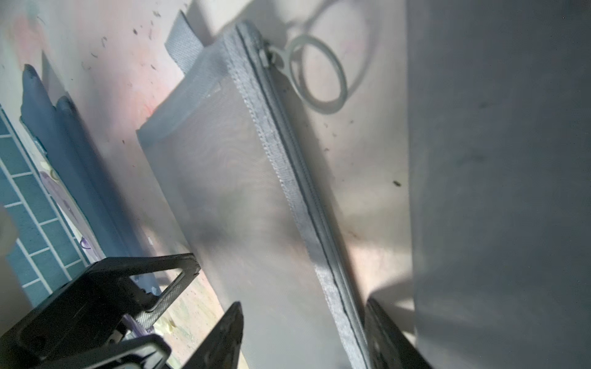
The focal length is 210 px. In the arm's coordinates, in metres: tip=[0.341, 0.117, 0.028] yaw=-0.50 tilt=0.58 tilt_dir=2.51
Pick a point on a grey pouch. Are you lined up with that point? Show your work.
Grey pouch: pixel (251, 218)
Where the gripper would land: (316, 282)
Gap right in the image ~ -0.040 m
Gap up in the image ~ 0.025 m
Image right, in the arm's axes = (cos(yaw), sin(yaw)) = (cos(-0.50), sin(-0.50)) = (0.878, -0.479)
Image up, in the arm's axes = (-sin(yaw), cos(yaw)) = (0.479, 0.878)
Move = gap right * image right + gap up * image up = -0.040 * (0.878, -0.479) + 0.025 * (0.479, 0.878) = (-0.023, 0.041) m
Goal = tip + move = (0.341, 0.117) + (-0.023, 0.041) = (0.318, 0.158) m
Distance to move = sqrt((-0.023)**2 + 0.041**2) = 0.047 m
Lined up (within 0.02 m)? 0.047 >= 0.02, so no
